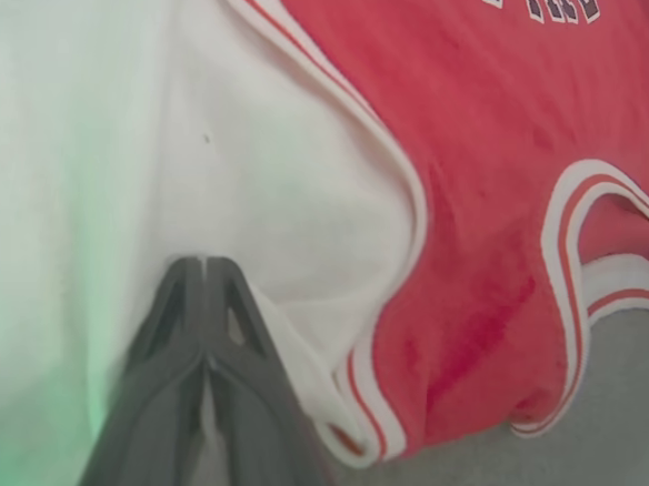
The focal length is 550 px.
From the lens, the surface at x=560, y=346 is about 16 centimeters away.
The surface at x=438, y=232 appears at a camera distance of 14 centimeters.
The z-distance from the camera to the surface at x=352, y=125 is 11 centimeters.
Along the camera's viewing axis, the surface at x=166, y=250 is 9 centimeters out.
